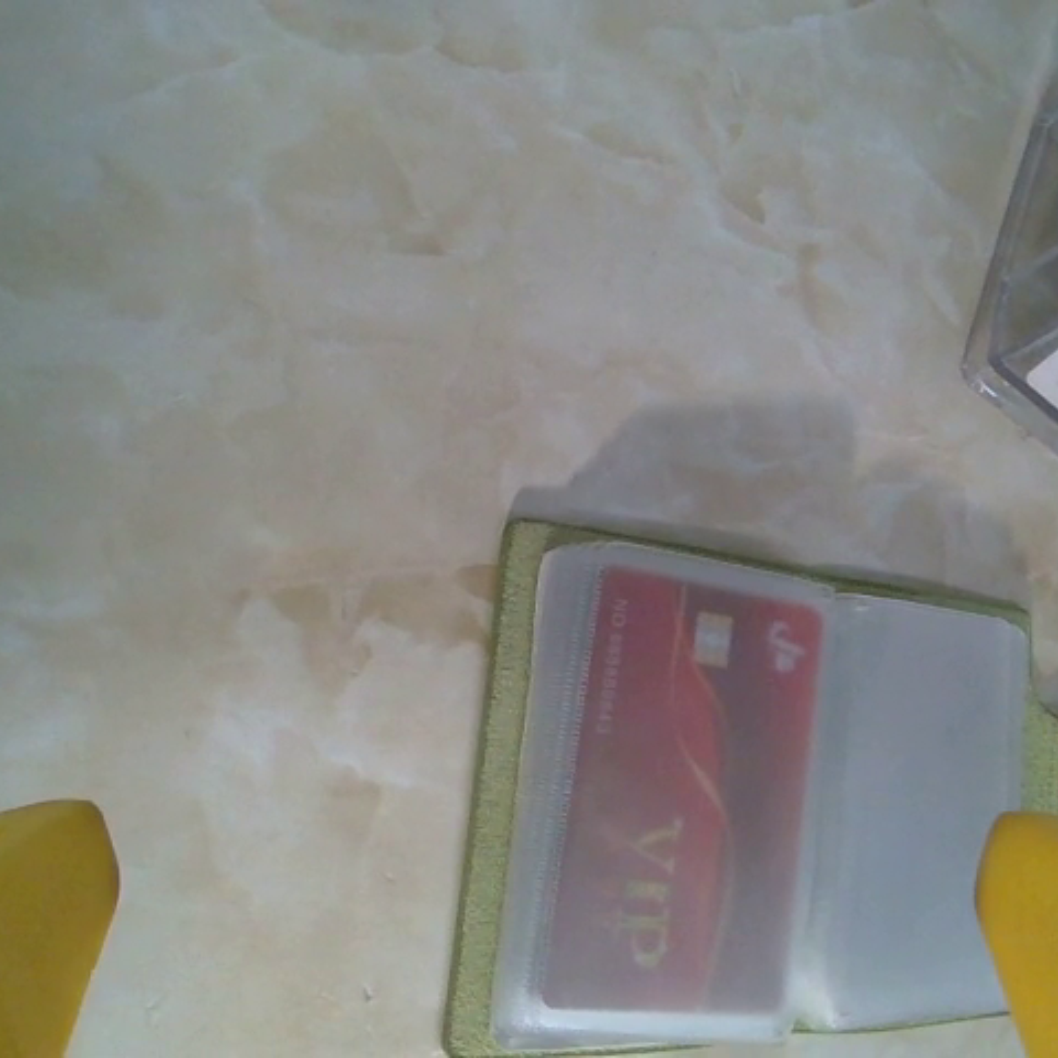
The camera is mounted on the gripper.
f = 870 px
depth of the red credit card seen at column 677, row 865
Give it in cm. That's 18 cm.
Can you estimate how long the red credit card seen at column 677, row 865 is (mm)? Roughly 87 mm at its longest.
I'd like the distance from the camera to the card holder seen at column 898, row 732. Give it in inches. The card holder seen at column 898, row 732 sits about 8 in away.
